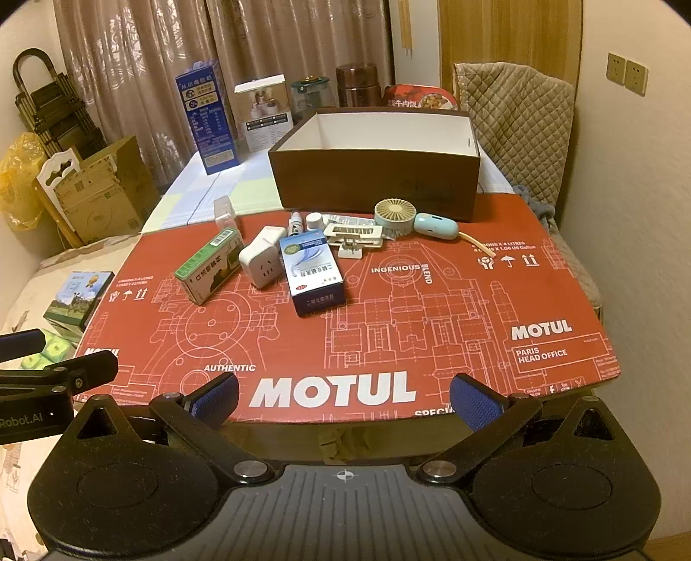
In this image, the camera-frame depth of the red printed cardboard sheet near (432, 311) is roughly 385 millimetres.
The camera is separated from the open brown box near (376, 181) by 484 millimetres.
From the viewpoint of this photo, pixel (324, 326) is 389 millimetres away.
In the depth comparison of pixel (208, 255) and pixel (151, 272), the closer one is pixel (208, 255).
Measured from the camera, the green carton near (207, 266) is 426 millimetres away.
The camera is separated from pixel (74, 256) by 1118 millimetres.
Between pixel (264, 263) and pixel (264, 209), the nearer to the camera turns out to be pixel (264, 263).
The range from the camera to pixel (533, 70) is 645 millimetres.
